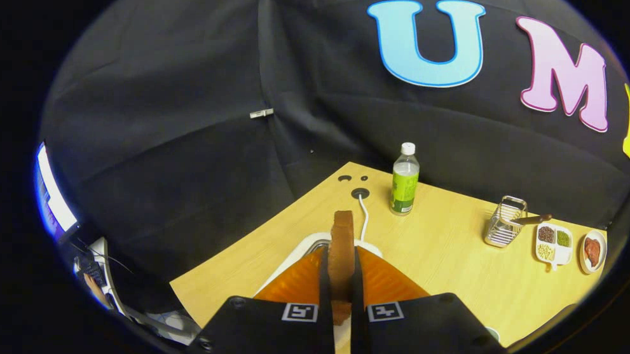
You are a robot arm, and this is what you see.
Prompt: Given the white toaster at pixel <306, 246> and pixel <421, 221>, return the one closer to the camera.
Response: The white toaster at pixel <306, 246>.

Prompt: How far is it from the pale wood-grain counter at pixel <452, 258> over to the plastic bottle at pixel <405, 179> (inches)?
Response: Around 9.3 inches.

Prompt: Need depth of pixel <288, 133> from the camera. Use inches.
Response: Around 33.8 inches.

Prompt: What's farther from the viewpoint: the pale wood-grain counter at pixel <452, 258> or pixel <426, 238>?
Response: Pixel <426, 238>.

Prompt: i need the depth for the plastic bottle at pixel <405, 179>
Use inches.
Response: Around 17.1 inches.

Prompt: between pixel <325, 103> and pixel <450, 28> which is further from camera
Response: Pixel <325, 103>.

